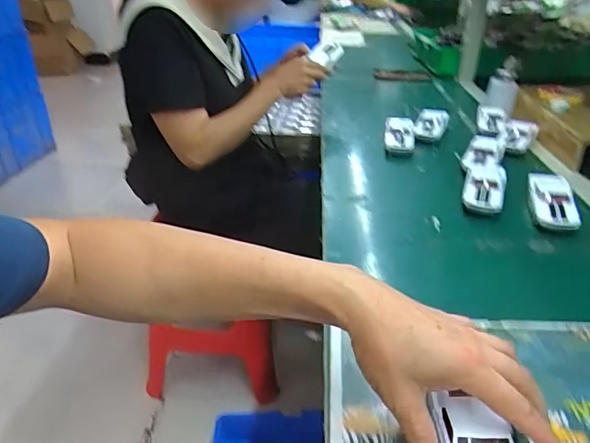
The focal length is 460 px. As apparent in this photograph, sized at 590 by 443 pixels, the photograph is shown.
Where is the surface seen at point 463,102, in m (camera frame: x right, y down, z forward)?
(0.511, -0.360, 1.397)

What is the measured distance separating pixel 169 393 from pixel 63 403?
0.958 feet

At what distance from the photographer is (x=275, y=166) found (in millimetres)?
1104

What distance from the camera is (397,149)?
869mm

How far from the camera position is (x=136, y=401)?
1.304 metres

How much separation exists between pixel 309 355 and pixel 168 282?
1.188 m

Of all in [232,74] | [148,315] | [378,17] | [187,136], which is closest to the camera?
[148,315]

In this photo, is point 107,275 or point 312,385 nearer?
point 107,275

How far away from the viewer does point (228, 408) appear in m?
1.197

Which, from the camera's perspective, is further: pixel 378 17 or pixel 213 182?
pixel 378 17

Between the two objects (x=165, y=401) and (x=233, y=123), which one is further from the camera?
(x=165, y=401)

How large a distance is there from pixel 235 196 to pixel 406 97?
66.0cm

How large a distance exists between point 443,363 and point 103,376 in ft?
4.208

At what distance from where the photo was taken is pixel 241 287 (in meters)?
0.340

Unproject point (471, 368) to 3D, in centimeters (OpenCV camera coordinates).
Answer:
(11.6, 9.6, 30.2)

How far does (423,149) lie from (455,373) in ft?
2.144

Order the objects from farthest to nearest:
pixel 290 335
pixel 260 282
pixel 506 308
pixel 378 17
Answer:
pixel 378 17
pixel 290 335
pixel 506 308
pixel 260 282

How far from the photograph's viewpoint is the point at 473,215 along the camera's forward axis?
660mm

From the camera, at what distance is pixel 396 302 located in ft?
1.049

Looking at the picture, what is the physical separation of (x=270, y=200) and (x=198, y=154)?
200 mm

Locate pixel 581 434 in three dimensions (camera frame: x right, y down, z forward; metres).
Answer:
(0.225, 0.168, 0.362)

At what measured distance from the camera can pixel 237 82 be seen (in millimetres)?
1046

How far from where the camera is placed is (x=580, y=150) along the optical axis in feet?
2.550
